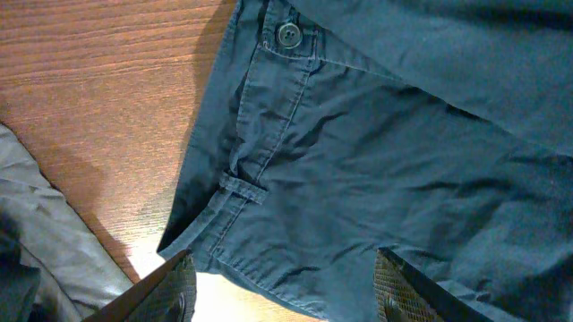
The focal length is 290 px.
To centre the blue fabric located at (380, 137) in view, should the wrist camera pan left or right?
Right.
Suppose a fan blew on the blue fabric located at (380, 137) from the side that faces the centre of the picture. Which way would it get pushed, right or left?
Right.
